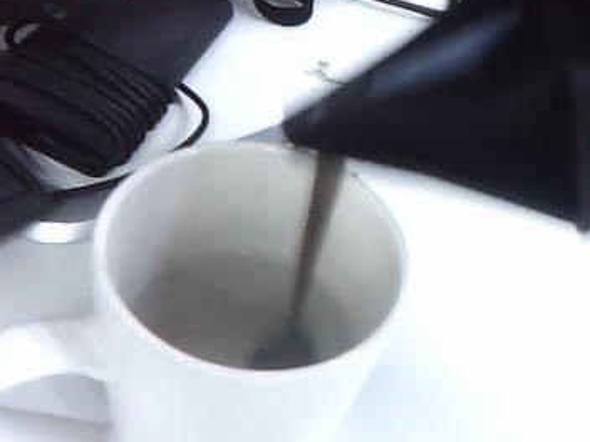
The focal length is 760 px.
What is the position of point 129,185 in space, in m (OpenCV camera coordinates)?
(-0.043, -0.010, 0.211)

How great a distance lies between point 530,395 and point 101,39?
26.7 centimetres

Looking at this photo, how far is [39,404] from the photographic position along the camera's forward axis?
29.7 centimetres

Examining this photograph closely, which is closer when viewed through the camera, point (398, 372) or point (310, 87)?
point (398, 372)

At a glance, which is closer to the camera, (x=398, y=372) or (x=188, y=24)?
(x=398, y=372)

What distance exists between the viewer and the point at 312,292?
0.818ft

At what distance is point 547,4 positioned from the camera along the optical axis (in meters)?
0.17

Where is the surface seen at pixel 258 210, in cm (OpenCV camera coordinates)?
(-1.1, -0.3, 23.8)

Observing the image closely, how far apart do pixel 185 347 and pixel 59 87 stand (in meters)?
0.15

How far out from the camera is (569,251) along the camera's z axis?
401mm

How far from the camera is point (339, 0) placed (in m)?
0.52

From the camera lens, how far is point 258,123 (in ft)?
1.38

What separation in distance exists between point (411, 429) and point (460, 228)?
0.12 metres

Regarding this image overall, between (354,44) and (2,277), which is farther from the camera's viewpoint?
(354,44)

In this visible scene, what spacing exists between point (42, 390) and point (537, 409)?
0.20 metres

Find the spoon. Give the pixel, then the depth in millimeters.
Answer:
(307, 260), 244 millimeters

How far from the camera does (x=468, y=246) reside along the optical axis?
15.33 inches

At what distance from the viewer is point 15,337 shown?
0.20m
